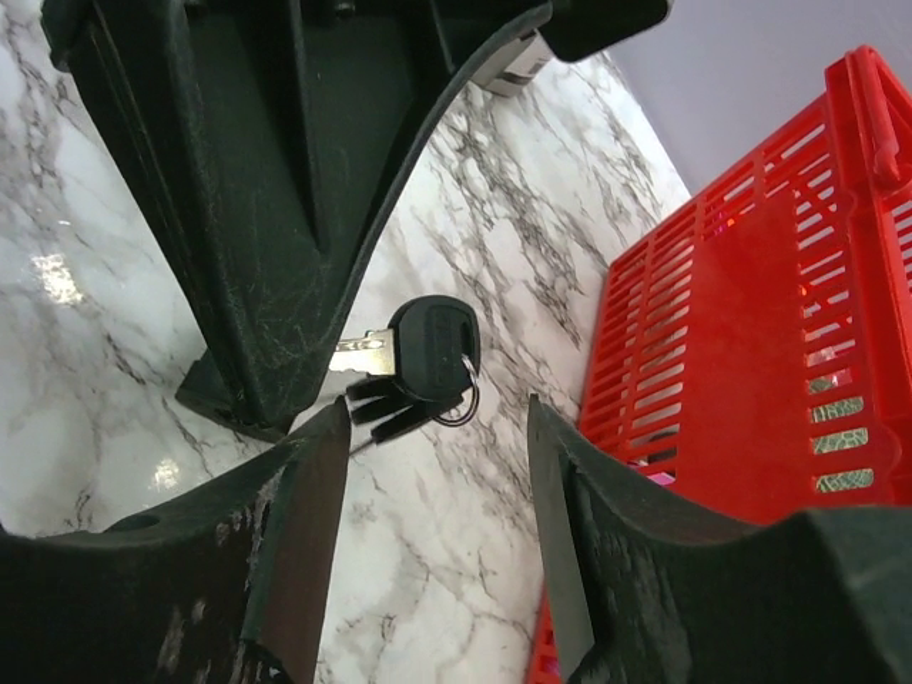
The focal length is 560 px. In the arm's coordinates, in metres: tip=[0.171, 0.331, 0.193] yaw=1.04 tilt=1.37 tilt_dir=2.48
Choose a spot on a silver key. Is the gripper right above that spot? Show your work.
Silver key: at (372, 352)
Going straight down, the gripper lands at: (436, 419)
Error right in the picture ≈ -0.024 m
Error up in the picture ≈ 0.009 m
Picture right, in the arm's axes = (cos(yaw), sin(yaw)) = (cos(1.04), sin(1.04)) = (0.506, 0.862)
Picture up, in the arm's axes = (-sin(yaw), cos(yaw)) = (-0.862, 0.506)
Move = error right · picture right + error up · picture up = -0.024 · (0.506, 0.862) + 0.009 · (-0.862, 0.506) = (-0.020, -0.016) m
New position = tip + move = (0.171, 0.331) + (-0.020, -0.016) = (0.151, 0.315) m
Length of the move = √((-0.020)² + (-0.016)²) = 0.026 m
Lined up (within 0.02 m)? 0.026 ≥ 0.02, so no
